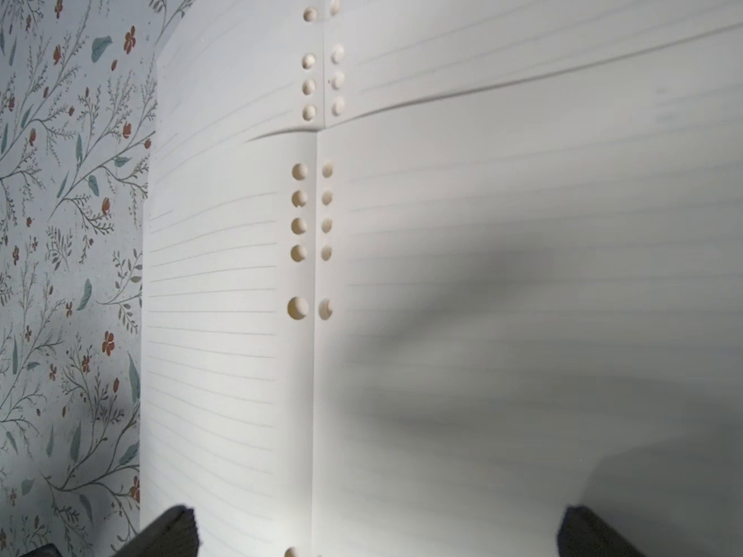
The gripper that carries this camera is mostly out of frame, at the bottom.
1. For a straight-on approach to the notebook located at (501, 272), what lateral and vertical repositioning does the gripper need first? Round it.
1 inch right and 2 inches up, roughly.
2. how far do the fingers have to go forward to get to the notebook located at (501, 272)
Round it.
2 inches along the approach axis.
